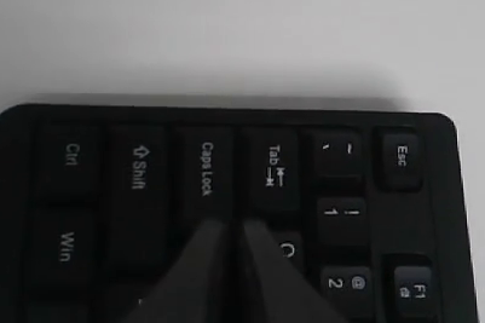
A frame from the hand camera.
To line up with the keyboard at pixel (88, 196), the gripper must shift left.
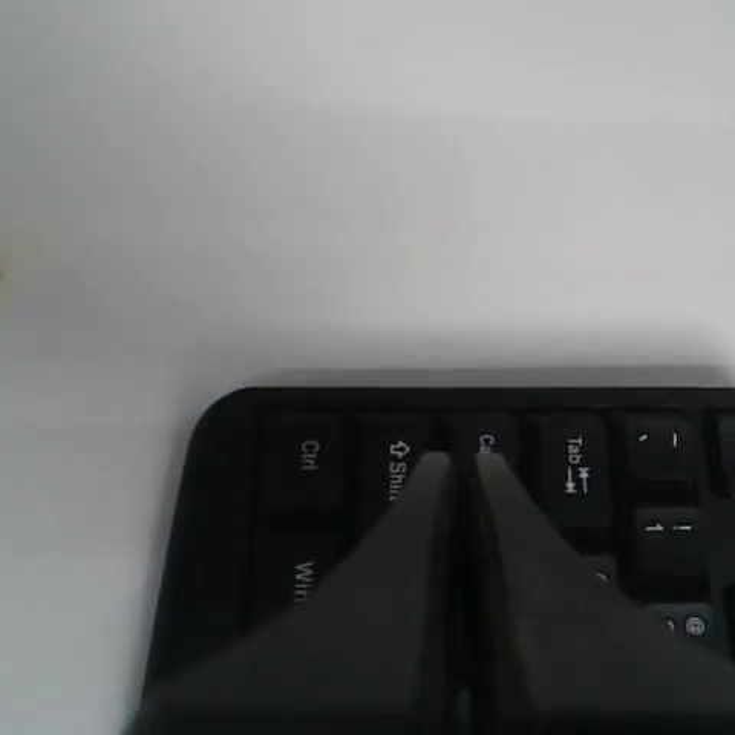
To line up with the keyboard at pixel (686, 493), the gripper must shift right.
